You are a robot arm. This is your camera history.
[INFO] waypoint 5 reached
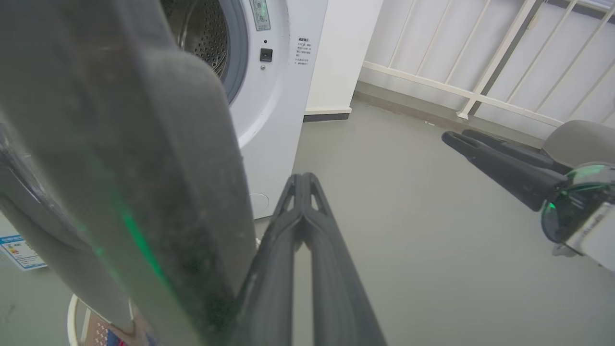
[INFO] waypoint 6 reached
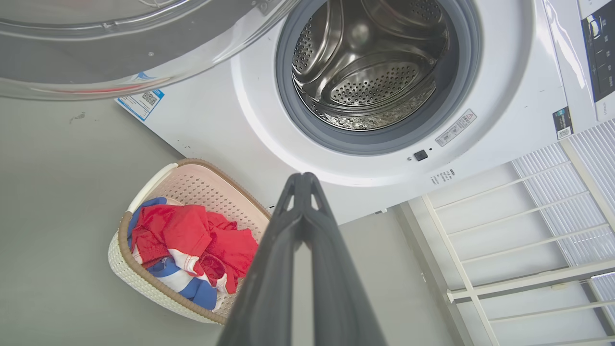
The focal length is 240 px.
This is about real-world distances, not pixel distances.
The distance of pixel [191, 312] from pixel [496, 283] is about 2.10 m.
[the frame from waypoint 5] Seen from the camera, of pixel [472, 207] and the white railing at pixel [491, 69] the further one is the white railing at pixel [491, 69].
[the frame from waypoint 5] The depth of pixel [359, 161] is 1.10 m.
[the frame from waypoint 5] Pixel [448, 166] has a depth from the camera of 1.21 m.
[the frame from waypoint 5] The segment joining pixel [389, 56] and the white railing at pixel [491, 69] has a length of 0.68 m.
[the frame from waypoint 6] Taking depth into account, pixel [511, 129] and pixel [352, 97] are 0.50 m apart.
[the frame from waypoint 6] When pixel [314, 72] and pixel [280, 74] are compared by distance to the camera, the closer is pixel [280, 74].
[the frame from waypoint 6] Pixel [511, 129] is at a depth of 0.42 m.
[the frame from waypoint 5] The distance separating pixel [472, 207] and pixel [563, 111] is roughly 1.31 m.
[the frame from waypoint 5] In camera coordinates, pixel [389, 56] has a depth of 1.78 m.
